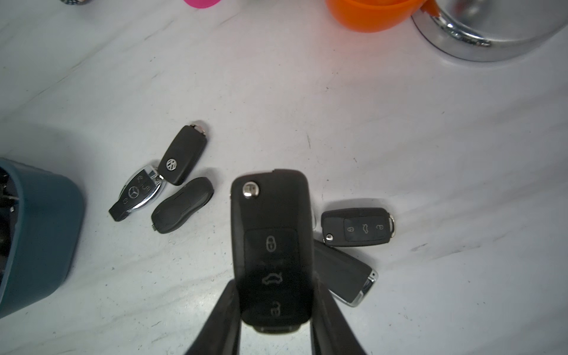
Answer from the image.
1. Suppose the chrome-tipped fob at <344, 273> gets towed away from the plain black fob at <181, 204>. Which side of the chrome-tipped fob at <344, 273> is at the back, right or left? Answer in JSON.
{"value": "left"}
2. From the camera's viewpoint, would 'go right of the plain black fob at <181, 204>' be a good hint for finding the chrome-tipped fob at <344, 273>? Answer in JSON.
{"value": "yes"}
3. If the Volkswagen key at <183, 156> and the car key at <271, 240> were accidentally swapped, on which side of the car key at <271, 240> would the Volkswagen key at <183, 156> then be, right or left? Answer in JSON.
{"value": "right"}
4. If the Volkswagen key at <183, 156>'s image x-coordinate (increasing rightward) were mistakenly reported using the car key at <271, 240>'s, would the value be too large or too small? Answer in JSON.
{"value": "too large"}
